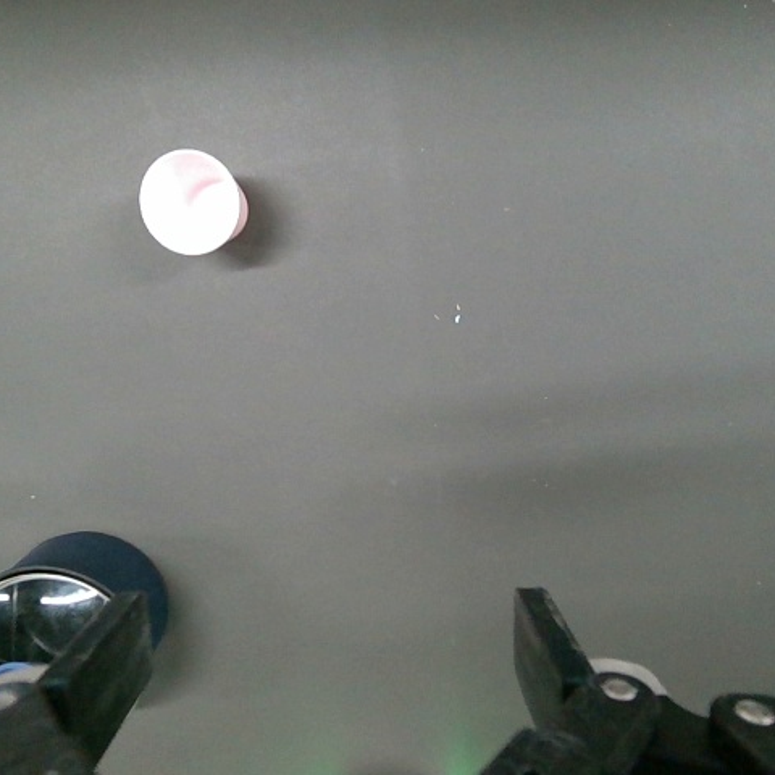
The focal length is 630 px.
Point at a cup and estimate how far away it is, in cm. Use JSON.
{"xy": [194, 209], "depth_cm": 50.1}
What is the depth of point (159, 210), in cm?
48.1
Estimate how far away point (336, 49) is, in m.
0.519
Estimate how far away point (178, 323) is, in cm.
57.3
